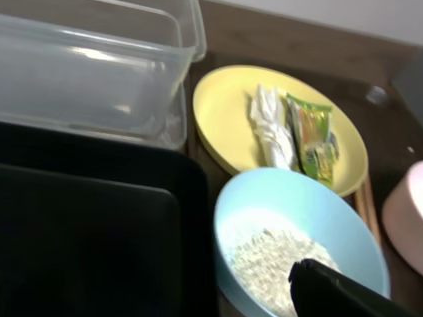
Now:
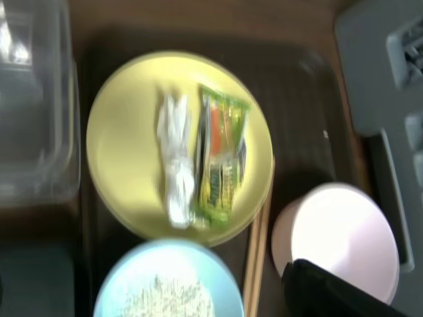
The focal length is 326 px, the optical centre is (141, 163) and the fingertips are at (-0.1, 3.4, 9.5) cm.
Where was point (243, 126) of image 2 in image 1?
[328, 123]
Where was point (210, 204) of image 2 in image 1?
[310, 174]
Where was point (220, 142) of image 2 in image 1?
[308, 134]
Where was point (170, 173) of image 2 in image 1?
[269, 137]
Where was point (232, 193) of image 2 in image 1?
[331, 167]
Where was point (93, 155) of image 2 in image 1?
[198, 118]
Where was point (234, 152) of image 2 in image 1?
[324, 141]
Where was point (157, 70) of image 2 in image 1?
[245, 78]
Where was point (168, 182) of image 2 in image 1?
[268, 146]
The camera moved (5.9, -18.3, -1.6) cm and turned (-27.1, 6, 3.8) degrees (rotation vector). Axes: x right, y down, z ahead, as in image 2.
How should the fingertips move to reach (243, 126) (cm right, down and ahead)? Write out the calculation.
In image 1: (328, 123)
Lens distortion: small
Without the rotation = (328, 123) rotated by (27.1, -6, -3.8) degrees = (308, -64)
Shift in y = -64 - 126 = -190 px
Pixels from centre = -64 - 163 = -227 px
Depth = (focal length * move down - pixels from centre * move ahead) / shift = (326 * (-18.3) - (-227) * (-1.6)) / (-190) = (-5965.8 - 363.2) / (-190) = -6329 / (-190) = 33.3 cm
Right of the camera = (x - centre x) * depth / focal length = (243 - 141) * 33.3 / 326 = 10.4 cm
Down from the camera = (y - centre y) * depth / focal length = (126 - 163) * 33.3 / 326 = -3.8 cm
Offset = (right, down, depth) - fingertips = (10.4, -3.8, 33.3) - (-0.1, 3.4, 9.5) = (10.5, -7.2, 23.8) cm
If I closed now, would that point be between the fingertips? no
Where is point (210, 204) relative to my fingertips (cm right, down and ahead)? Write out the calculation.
In image 1: (310, 174)
Lens distortion: small
Without the rotation = (310, 174) rotated by (27.1, -6, -3.8) degrees = (279, 2)
Shift in y = 2 - 204 = -202 px
Pixels from centre = 2 - 163 = -161 px
Depth = (focal length * move down - pixels from centre * move ahead) / shift = (326 * (-18.3) - (-161) * (-1.6)) / (-202) = (-5965.8 - 257.6) / (-202) = -6223.4 / (-202) = 30.8 cm
Right of the camera = (x - centre x) * depth / focal length = (210 - 141) * 30.8 / 326 = 6.5 cm
Down from the camera = (y - centre y) * depth / focal length = (204 - 163) * 30.8 / 326 = 3.9 cm
Offset = (right, down, depth) - fingertips = (6.5, 3.9, 30.8) - (-0.1, 3.4, 9.5) = (6.6, 0.5, 21.3) cm
If I closed now, would that point be between the fingertips? no
